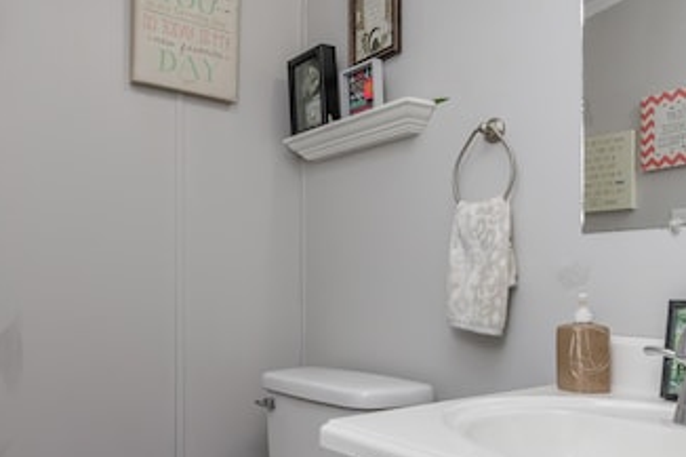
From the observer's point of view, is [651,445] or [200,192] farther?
[200,192]

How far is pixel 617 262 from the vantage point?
1063 millimetres

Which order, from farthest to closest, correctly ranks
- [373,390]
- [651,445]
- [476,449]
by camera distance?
[373,390]
[651,445]
[476,449]

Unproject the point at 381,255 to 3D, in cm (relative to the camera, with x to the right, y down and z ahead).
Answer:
(10, 8, 158)

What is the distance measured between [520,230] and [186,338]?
93cm

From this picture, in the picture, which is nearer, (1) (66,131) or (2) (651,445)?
(2) (651,445)

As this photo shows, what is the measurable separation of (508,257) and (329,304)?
2.23 ft

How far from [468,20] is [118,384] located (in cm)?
120

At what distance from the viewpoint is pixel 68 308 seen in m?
1.47

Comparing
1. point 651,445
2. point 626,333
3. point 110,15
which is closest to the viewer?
point 651,445

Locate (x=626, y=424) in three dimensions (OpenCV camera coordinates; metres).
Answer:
(0.40, 0.28, 0.85)

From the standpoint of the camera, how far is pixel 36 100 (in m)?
1.48

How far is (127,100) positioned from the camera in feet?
5.25

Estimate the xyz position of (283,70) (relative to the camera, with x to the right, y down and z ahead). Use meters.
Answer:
(-0.18, -0.47, 1.89)

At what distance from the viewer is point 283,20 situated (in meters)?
1.91

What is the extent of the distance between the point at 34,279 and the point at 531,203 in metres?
1.14

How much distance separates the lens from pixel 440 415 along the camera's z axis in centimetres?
83

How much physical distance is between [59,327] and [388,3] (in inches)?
45.0

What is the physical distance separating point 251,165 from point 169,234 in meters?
0.33

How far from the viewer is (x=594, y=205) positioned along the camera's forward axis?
3.62 ft

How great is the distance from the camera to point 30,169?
145 cm

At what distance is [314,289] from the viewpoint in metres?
1.82
